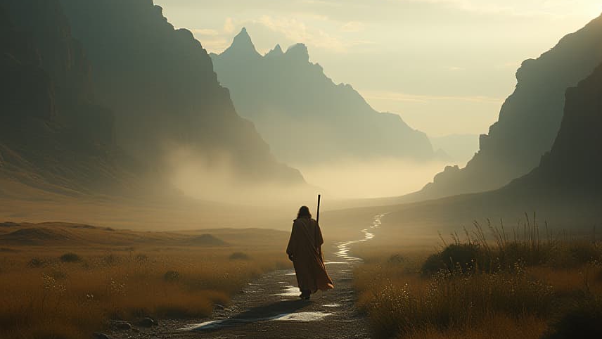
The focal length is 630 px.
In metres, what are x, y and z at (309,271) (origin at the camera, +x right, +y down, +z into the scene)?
(0.27, 3.41, 21.05)

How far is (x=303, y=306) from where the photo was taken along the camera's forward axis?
64.3 feet

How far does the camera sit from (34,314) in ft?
45.7

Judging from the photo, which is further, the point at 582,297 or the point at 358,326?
the point at 358,326

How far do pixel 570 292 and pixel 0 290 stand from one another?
52.8ft

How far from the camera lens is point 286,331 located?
1489 centimetres

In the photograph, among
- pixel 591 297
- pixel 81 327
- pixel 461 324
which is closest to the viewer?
pixel 591 297

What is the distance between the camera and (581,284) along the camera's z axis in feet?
53.1

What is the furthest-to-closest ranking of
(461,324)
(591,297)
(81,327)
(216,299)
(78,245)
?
(78,245), (216,299), (81,327), (461,324), (591,297)

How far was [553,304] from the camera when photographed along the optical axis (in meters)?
13.4

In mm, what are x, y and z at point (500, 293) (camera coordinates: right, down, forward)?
(4149, 2585, 13072)

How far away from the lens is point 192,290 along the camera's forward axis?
21.8 meters

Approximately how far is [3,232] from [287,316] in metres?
68.0

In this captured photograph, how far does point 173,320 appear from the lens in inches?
689

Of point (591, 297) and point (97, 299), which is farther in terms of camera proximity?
point (97, 299)

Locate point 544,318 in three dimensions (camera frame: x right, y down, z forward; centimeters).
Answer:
(466, 285, 1202)

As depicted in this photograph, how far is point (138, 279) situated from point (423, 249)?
41.5m

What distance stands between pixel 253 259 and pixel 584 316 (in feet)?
116

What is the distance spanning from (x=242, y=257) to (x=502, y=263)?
27999 millimetres

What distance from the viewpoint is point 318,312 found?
1826 cm

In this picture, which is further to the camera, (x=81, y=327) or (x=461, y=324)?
(x=81, y=327)

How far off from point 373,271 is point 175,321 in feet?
41.8

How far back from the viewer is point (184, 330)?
15.7 metres
